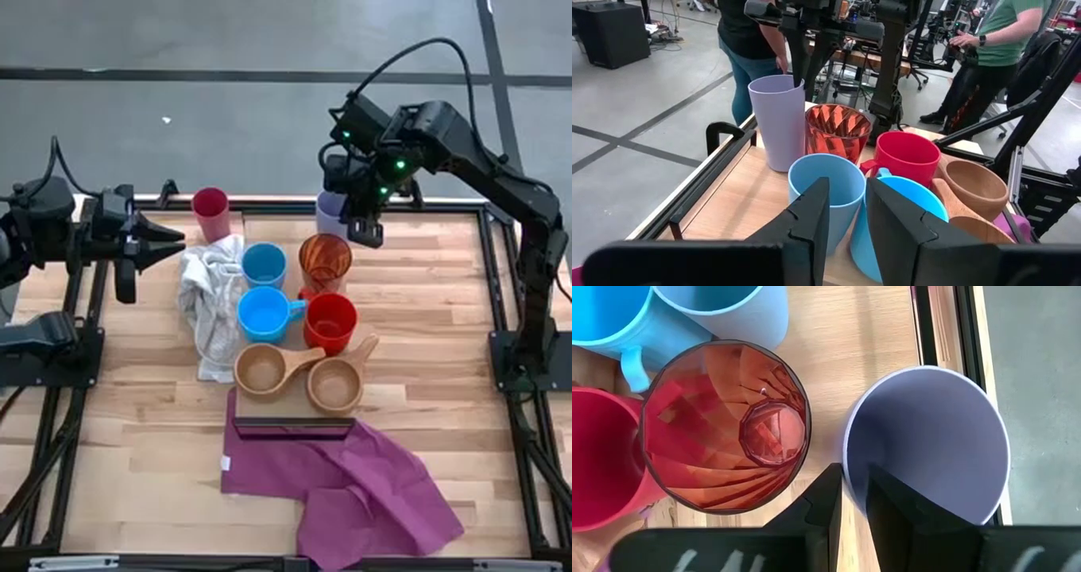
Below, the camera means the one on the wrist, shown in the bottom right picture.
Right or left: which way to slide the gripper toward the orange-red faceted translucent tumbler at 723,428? Left, no doubt.
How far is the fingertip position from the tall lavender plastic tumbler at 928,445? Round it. roughly 6 cm
